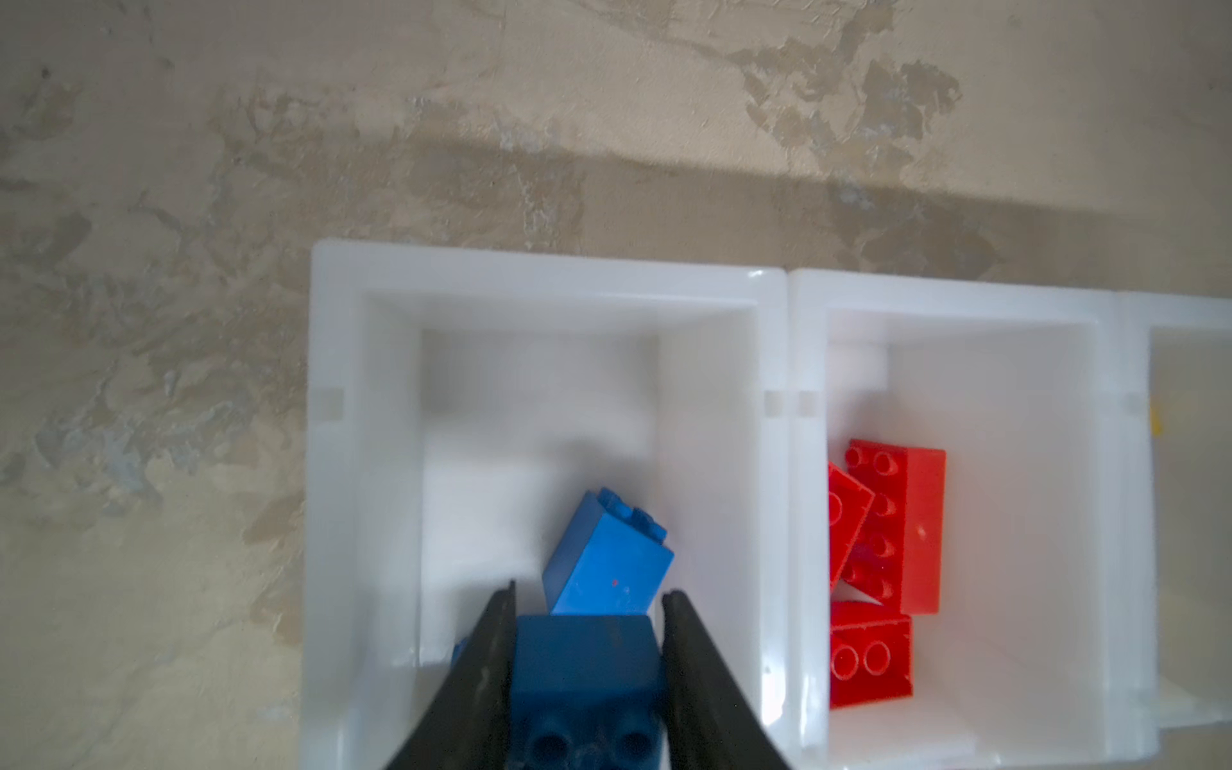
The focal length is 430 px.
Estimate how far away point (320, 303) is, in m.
0.097
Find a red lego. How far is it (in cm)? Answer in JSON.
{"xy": [892, 570], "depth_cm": 17.7}
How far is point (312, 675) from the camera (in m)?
0.096
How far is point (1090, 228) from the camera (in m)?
0.241
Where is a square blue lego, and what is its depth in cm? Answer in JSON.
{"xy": [588, 688], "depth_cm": 7.5}
